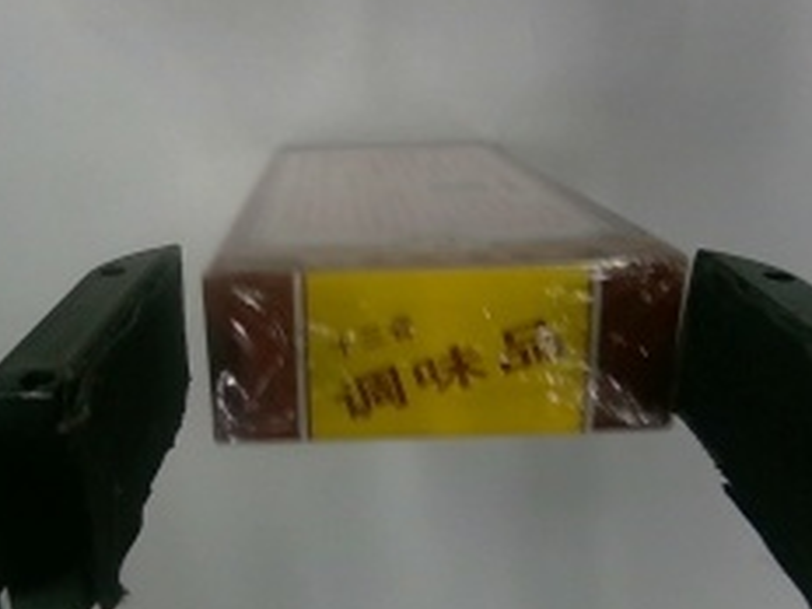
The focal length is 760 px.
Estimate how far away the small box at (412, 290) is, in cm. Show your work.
Actual size ≈ 5.5 cm
Edge pixels: (204, 295), (684, 285)
Apparent size = √((684 − 204)² + (295 − 285)²) = 480 px
Depth = focal length × actual size / apparent size = 760 × 5.5 / 480 = 8.7 cm
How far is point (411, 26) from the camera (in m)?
0.199
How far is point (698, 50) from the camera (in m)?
0.203
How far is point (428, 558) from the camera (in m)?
0.243
